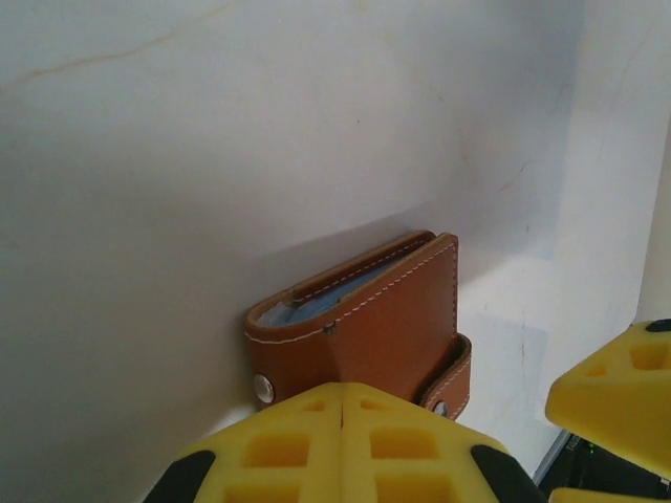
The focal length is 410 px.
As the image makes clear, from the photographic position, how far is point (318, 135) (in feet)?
0.33

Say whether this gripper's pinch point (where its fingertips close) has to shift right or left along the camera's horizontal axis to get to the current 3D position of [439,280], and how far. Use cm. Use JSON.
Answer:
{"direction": "right", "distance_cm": 3.0}

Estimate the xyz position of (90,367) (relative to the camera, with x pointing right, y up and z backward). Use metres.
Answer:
(-0.043, -0.020, -0.071)

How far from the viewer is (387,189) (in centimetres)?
12.3

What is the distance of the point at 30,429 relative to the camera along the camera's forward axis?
0.07 metres

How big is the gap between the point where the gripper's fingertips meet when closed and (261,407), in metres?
0.02

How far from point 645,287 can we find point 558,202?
462 mm

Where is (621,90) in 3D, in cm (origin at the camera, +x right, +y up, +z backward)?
(21.5, 12.1, -30.7)

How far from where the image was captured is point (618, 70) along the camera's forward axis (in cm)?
29.3

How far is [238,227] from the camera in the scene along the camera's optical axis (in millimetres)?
88

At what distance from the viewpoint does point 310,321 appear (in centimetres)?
8.9

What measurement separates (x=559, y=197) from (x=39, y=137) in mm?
253

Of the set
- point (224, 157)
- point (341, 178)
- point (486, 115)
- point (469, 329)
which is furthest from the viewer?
point (469, 329)

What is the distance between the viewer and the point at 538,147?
8.08 inches

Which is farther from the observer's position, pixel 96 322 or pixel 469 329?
pixel 469 329

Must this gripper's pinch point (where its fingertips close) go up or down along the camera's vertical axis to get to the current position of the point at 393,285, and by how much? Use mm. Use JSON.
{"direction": "up", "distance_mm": 26}

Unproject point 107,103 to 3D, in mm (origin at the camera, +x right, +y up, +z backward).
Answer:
(-37, 24, -66)

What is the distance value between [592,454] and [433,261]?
14.59 inches

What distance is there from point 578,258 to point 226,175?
29.0 cm

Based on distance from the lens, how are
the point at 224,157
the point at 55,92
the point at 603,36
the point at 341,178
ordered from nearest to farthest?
the point at 55,92
the point at 224,157
the point at 341,178
the point at 603,36

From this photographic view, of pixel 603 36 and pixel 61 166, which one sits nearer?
pixel 61 166

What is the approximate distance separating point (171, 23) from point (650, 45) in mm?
435

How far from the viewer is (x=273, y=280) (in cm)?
9.7

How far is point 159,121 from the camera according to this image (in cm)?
7.3

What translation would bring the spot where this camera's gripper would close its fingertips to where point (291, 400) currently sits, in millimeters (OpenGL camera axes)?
(-10, 6, 13)

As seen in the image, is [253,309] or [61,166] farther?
[253,309]

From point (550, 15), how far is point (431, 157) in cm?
11.7
